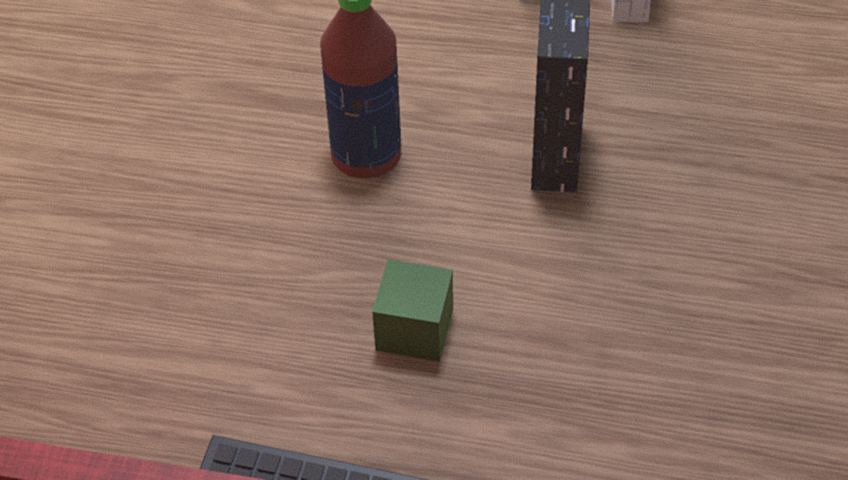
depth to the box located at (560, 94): 1.40 m
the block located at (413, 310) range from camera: 1.35 m
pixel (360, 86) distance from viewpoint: 1.42 m
